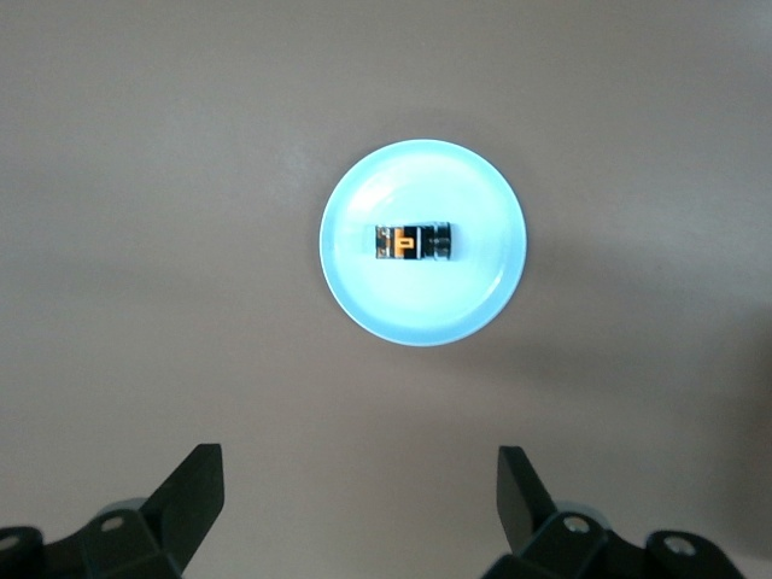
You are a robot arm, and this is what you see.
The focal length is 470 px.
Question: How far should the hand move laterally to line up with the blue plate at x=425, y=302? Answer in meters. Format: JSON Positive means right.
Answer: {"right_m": 0.043}

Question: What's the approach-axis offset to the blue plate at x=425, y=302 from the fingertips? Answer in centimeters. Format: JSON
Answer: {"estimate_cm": 28.3}

